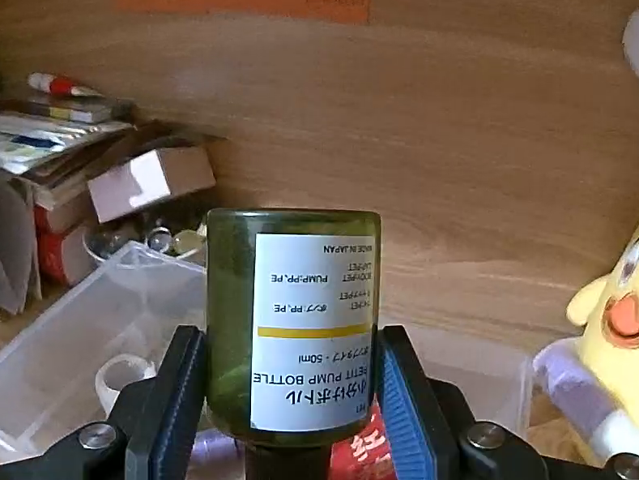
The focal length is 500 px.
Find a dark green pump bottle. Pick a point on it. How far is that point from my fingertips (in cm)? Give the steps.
Where the fingertips would meet: pixel (289, 356), depth ≈ 12.9 cm
Dark green pump bottle: pixel (292, 278), depth ≈ 10.1 cm
Forward = object depth - fingertip depth = 10.1 - 12.9 = -2.8 cm
Right of the fingertips ≈ 0.0 cm
Down from the fingertips ≈ -2.4 cm
Total distance = sqrt(forward^2 + right^2 + down^2) = sqrt((-2.8)^2 + 0.0^2 + (-2.4)^2) = 3.7 cm
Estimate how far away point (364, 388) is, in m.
0.107
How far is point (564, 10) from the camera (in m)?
0.255
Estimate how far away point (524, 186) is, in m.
0.317
